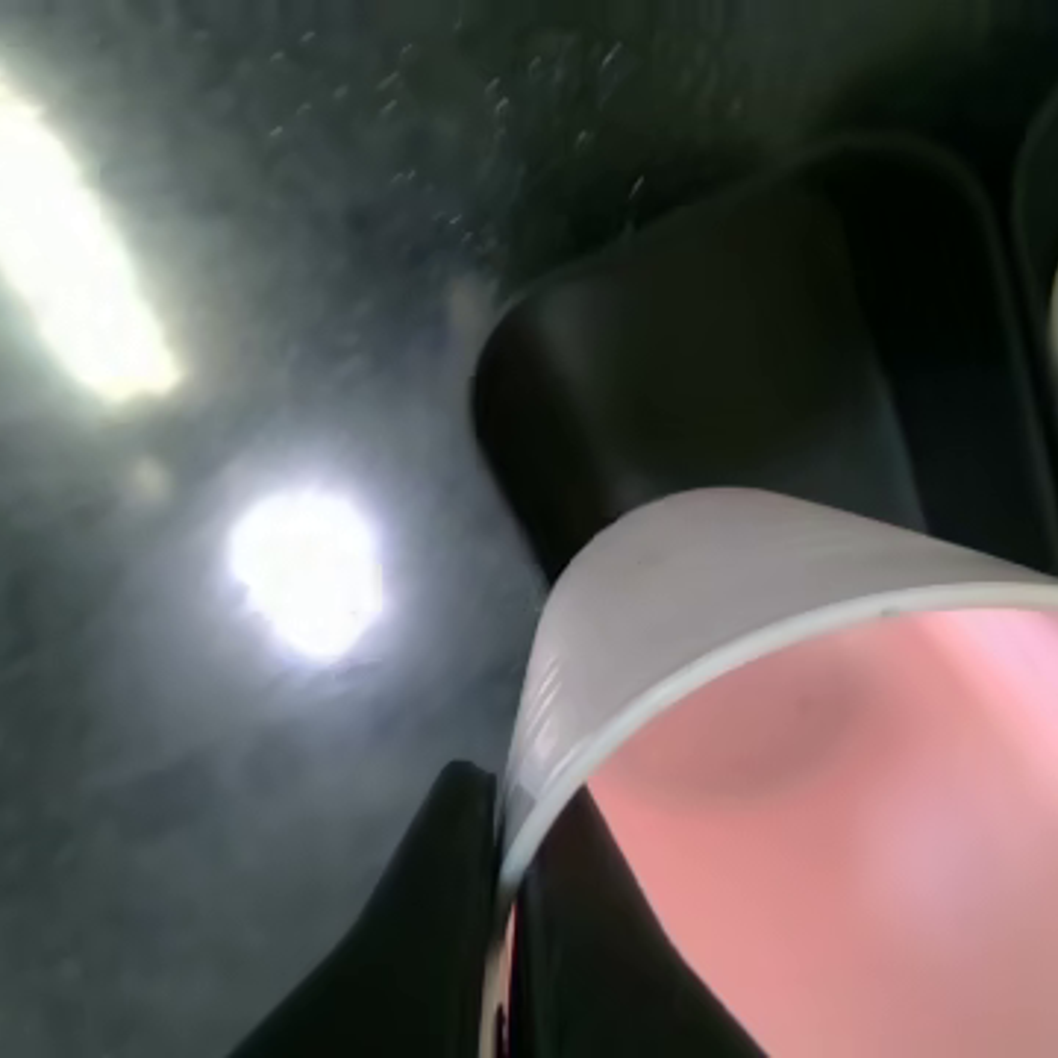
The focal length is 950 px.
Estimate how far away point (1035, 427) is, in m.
0.195
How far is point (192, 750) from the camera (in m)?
0.231
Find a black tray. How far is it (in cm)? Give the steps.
Position in the image: (780, 351)
Edge pixels: (488, 456), (1020, 343)
Size in pixels = sqrt((1020 - 488)^2 + (456 - 343)^2) = 544 px
Physical size: about 11.0 cm
Distance = focal length * physical size / size in pixels = 950 * 11.0 / 544 = 19.2 cm
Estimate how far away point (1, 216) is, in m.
0.182
